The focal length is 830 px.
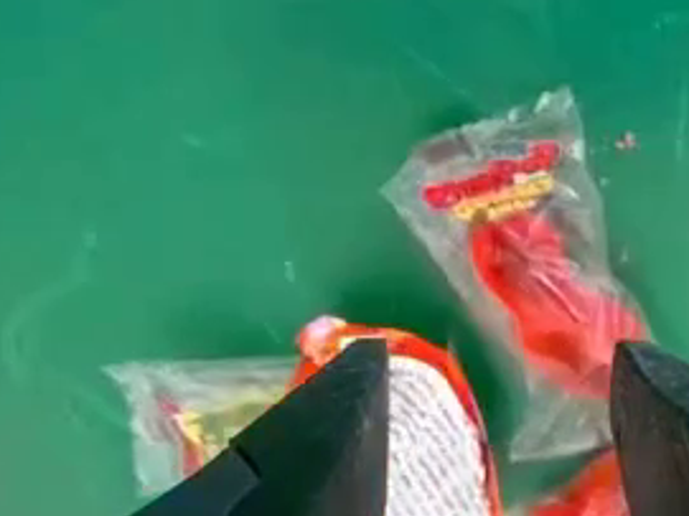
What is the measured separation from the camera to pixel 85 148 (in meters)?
0.174

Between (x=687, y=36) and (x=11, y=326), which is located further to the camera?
(x=11, y=326)

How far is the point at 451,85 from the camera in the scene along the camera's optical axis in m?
0.150

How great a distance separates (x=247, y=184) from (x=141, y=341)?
0.160 feet

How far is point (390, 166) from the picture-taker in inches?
6.26

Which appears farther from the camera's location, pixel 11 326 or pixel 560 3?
pixel 11 326

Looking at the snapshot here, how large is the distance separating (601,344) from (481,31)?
6.2 cm

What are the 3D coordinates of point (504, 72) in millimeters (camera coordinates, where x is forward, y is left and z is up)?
(146, -29, 33)

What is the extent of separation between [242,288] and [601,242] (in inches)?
2.97

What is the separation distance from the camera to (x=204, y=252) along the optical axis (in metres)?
0.178

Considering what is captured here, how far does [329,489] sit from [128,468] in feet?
0.508

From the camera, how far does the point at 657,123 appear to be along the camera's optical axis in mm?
144

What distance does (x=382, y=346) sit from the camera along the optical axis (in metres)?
0.106

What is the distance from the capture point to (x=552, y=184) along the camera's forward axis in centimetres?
14.9

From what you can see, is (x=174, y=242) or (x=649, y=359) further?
(x=174, y=242)

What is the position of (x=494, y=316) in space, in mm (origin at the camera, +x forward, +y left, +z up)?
(165, -30, -12)

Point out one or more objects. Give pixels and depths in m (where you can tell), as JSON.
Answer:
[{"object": "clear red packet", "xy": [509, 240]}, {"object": "orange-white wrapper", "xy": [436, 458], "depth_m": 0.161}]

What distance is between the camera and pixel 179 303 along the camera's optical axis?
7.30 inches
